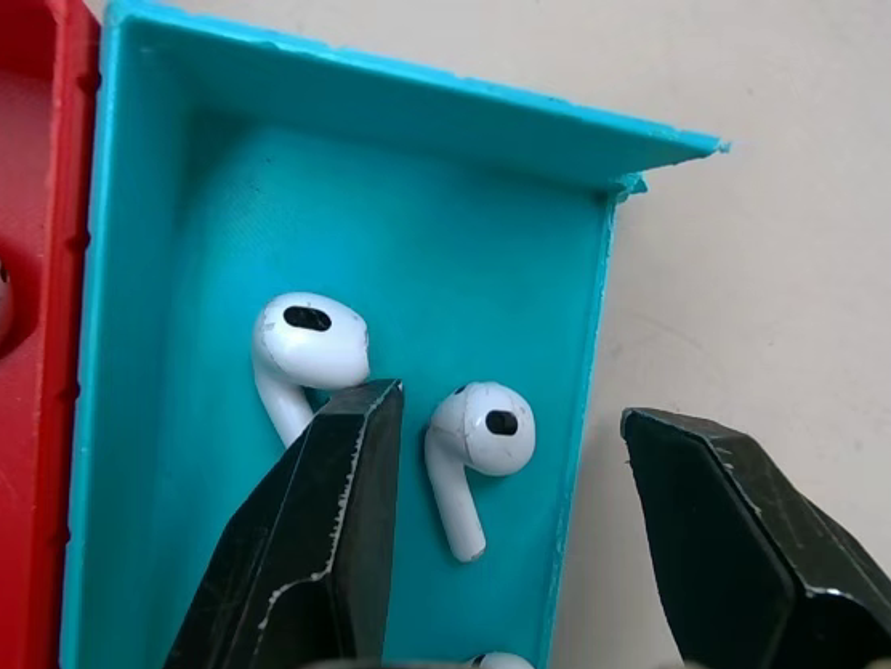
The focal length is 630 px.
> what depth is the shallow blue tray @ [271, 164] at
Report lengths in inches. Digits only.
4.0
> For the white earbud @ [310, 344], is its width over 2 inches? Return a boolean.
False
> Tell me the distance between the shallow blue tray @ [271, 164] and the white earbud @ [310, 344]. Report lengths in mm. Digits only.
31
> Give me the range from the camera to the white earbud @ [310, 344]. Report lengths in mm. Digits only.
94
